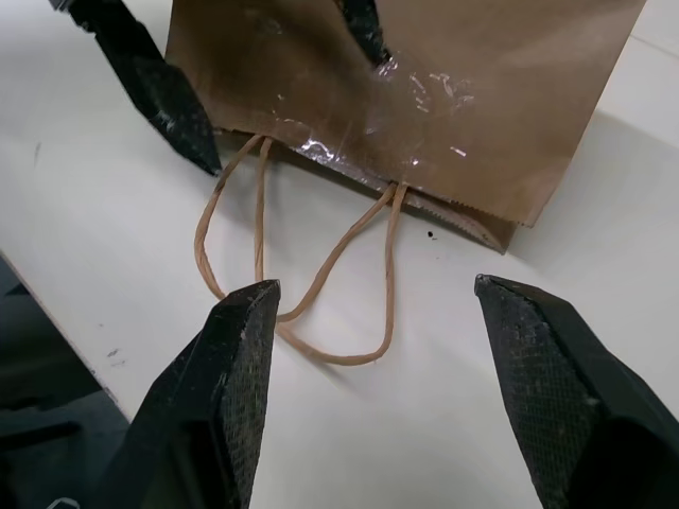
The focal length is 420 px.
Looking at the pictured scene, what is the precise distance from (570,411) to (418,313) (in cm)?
11.9

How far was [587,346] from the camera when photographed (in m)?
0.067

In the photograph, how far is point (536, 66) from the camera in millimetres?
166

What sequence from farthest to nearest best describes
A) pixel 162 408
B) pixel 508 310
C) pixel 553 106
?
pixel 553 106
pixel 508 310
pixel 162 408

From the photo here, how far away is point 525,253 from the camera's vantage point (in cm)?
19.8

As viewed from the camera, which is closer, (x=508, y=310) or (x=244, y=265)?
(x=508, y=310)

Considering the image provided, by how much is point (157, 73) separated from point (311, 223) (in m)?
0.089

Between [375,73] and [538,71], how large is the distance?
0.221 ft

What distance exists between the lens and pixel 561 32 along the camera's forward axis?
16.0 centimetres

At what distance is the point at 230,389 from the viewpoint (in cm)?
6.5

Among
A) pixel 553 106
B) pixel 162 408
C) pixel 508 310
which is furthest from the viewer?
pixel 553 106

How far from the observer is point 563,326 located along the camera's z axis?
0.233ft

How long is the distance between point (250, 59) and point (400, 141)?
0.080m

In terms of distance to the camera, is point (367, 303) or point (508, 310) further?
point (367, 303)

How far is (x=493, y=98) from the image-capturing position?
17.4cm

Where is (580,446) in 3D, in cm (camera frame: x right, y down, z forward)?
(3.7, 2.8, 6.1)

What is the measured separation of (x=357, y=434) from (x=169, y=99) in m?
0.145

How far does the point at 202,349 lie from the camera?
69 mm

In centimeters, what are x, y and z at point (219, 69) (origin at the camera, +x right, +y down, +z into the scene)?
(-5.4, -8.7, 19.7)

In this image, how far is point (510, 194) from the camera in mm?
175

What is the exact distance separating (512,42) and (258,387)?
166 mm

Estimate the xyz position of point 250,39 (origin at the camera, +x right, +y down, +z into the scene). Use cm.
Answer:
(-3.8, -9.9, 19.2)

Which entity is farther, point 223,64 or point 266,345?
point 223,64
